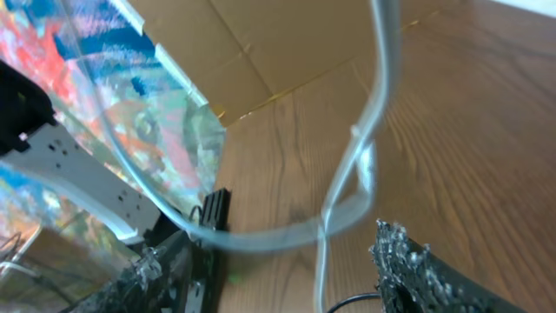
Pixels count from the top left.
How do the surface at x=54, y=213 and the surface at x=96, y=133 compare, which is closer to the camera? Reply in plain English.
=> The surface at x=96, y=133.
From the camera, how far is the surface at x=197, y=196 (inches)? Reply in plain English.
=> Depth: 48.4in.
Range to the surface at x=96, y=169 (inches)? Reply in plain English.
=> About 15.9in from the camera.
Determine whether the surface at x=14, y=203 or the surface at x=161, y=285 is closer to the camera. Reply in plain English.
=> Going with the surface at x=161, y=285.
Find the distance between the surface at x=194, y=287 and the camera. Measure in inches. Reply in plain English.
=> 19.3in from the camera.
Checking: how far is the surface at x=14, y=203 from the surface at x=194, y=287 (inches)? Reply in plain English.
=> Roughly 51.4in in a straight line.
